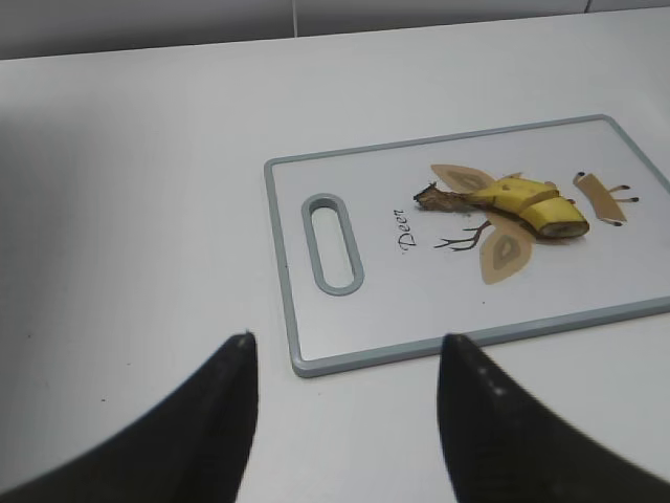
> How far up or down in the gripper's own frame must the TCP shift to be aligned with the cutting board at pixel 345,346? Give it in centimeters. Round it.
Down 13 cm
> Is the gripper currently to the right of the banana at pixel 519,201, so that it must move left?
No
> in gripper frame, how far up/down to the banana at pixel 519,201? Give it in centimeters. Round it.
Down 5 cm
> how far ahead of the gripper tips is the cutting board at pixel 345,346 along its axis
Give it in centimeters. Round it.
22 cm
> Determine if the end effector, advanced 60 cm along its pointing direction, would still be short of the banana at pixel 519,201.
No
